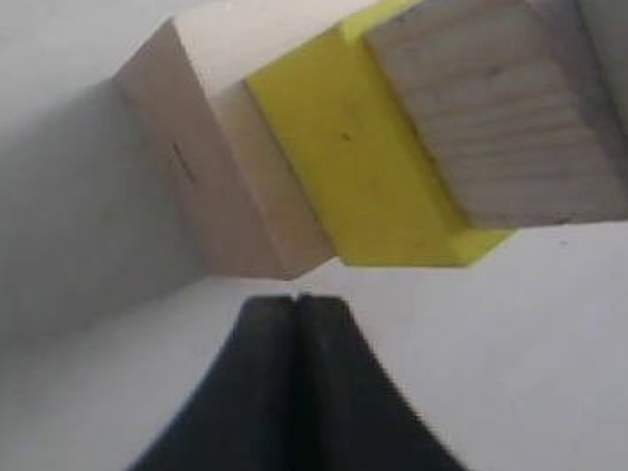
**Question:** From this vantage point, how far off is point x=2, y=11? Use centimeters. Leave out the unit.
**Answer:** 29

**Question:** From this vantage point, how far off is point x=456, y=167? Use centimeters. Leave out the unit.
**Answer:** 18

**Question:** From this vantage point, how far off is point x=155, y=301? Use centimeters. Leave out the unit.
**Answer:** 31

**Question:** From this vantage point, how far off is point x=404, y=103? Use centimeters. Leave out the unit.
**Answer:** 18

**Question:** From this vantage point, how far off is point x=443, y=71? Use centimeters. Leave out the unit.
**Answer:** 17

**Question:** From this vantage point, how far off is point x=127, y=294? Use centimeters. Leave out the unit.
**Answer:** 30

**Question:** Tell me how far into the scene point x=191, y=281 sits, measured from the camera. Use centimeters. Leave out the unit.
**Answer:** 31

